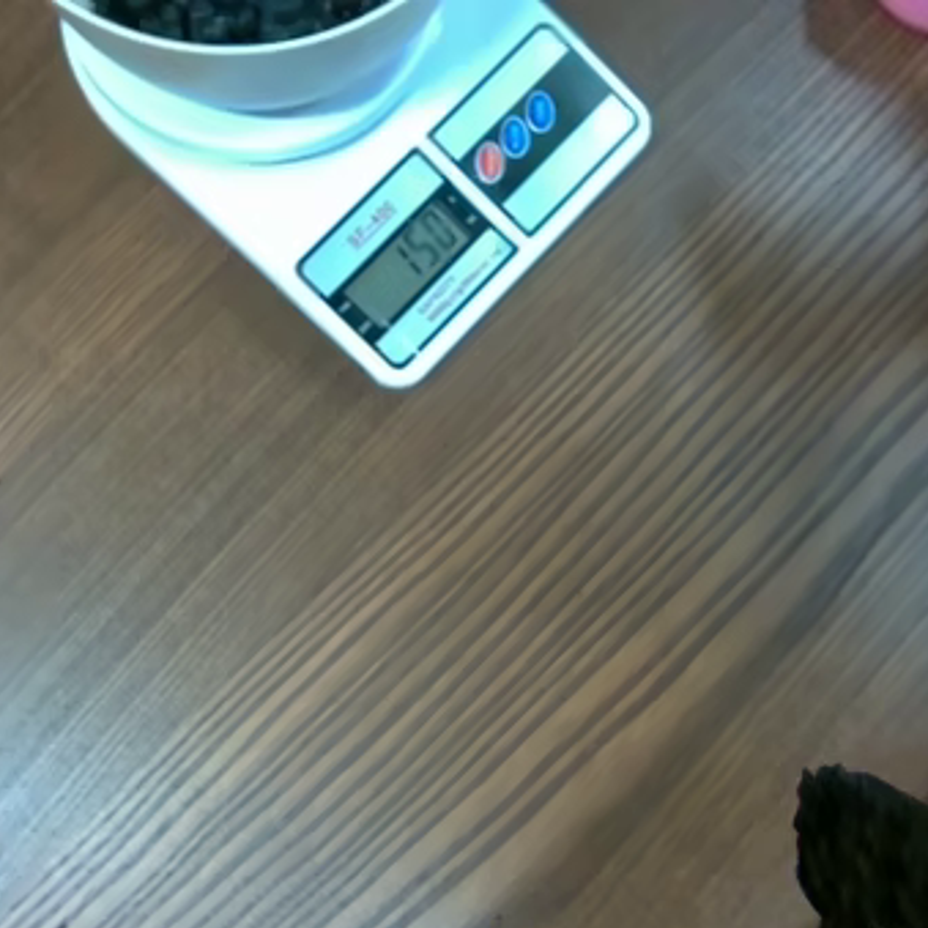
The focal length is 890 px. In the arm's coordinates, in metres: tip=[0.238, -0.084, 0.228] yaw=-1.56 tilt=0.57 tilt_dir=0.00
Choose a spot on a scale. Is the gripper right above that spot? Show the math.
Scale: at (398, 192)
Where the gripper would land: (403, 656)
Gap right in the picture ~ -0.005 m
Gap up in the picture ~ 0.171 m
Picture right, in the arm's axes = (cos(yaw), sin(yaw)) = (cos(-1.56), sin(-1.56)) = (0.011, -1.000)
Picture up, in the arm's axes = (-sin(yaw), cos(yaw)) = (1.000, 0.011)
Move = gap right * picture right + gap up * picture up = -0.005 * (0.011, -1.000) + 0.171 * (1.000, 0.011) = (0.171, 0.007) m
Target = tip + move = (0.238, -0.084) + (0.171, 0.007) = (0.409, -0.077) m
Length of the move = sqrt(0.171**2 + 0.007**2) = 0.171 m
Lined up (within 0.02 m)? 0.171 >= 0.02, so no
